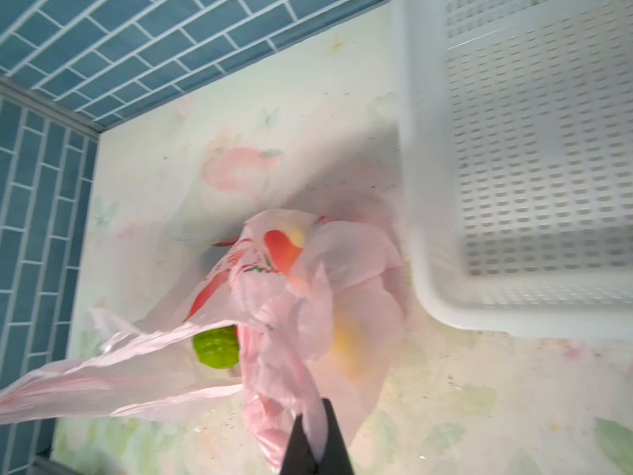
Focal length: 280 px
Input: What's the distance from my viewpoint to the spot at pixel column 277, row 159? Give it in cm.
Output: Roughly 47.3 cm
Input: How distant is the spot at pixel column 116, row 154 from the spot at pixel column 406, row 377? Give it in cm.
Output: Roughly 80.2 cm
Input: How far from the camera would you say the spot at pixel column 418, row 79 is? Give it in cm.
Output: Roughly 29.2 cm
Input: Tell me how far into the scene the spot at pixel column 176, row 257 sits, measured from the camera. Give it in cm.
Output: Roughly 53.6 cm
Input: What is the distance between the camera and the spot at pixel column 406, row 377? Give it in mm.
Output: Roughly 322 mm
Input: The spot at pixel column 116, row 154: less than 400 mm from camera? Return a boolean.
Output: False
